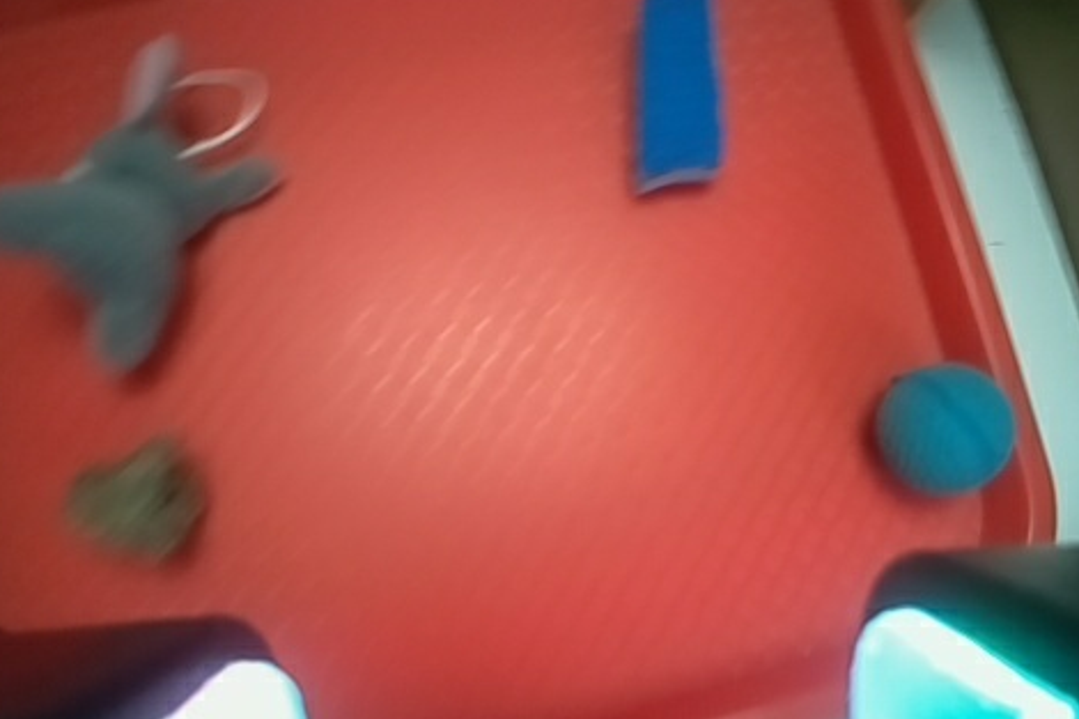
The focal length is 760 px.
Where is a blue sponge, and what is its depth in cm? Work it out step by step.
Position in the image: (678, 88)
Endpoints: (637, 87), (719, 87)
Size in the image = 719 − 637 = 82 px
Physical size ≈ 2.7 cm
Distance from the camera = focal length × physical size / size in the image = 760 × 2.7 / 82 = 25.0 cm
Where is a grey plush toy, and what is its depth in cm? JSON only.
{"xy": [122, 228], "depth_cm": 20.2}
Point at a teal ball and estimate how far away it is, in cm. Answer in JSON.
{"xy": [949, 426], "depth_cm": 22.5}
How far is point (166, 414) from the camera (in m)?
0.231
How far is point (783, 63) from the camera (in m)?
0.273
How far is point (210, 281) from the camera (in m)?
0.238
